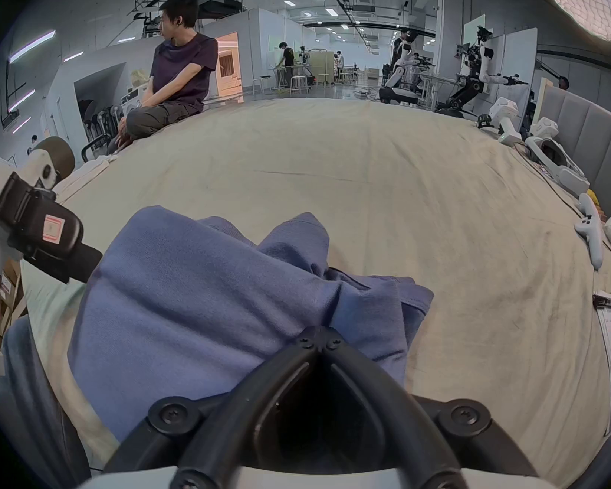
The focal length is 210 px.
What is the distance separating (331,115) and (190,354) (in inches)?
24.44

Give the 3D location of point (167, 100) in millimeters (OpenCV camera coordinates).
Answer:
(-676, -668, 712)

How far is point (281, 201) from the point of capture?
0.229m

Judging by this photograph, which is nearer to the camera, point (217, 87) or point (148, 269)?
point (148, 269)

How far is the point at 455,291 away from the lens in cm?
13.8

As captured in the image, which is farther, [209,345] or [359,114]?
[359,114]

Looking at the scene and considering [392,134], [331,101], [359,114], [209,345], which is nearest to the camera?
[209,345]

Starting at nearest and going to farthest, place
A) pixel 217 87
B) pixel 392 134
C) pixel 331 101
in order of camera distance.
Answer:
pixel 392 134 → pixel 331 101 → pixel 217 87

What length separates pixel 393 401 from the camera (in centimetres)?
4.9

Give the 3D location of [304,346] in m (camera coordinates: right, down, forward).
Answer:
(-0.001, 0.043, 0.083)

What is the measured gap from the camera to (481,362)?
0.316 feet

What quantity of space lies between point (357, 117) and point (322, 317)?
1.891ft

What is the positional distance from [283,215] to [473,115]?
9.449ft

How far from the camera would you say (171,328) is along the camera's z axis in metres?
0.099

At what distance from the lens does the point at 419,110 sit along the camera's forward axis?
682 mm

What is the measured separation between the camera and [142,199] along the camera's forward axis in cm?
26.5

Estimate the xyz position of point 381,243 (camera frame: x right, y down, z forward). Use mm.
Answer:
(67, -1, 178)

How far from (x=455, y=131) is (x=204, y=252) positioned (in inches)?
27.82

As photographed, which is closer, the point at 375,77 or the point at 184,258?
the point at 184,258

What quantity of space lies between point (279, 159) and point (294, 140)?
9.0 cm

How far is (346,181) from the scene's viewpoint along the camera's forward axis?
0.828 feet

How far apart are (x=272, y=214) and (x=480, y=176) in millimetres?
354

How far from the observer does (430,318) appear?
127 millimetres
